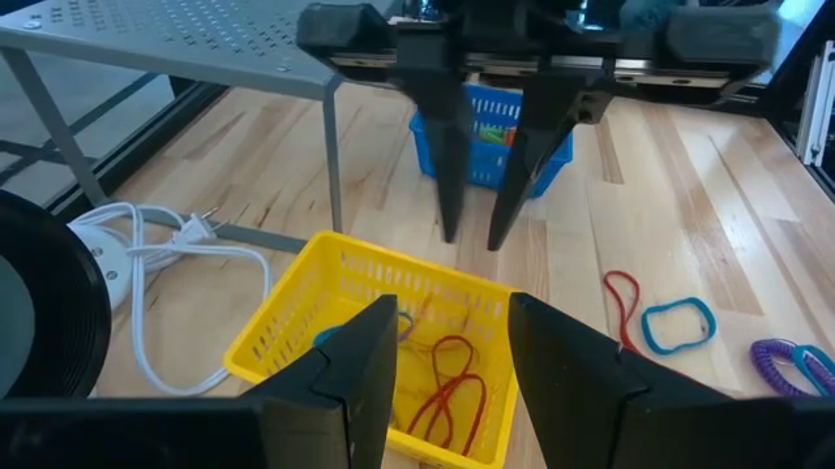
Align with the yellow bin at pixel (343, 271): left or right?
Left

what depth is the yellow bin at
Give it in centimetres.
About 30.5 cm

